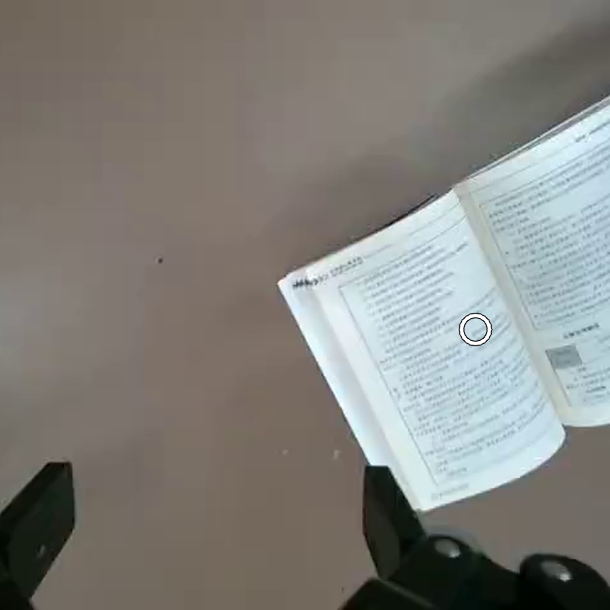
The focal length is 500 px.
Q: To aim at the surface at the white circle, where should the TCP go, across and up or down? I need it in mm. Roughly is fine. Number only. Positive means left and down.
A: -186, -6
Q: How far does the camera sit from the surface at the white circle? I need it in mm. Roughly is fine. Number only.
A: 391
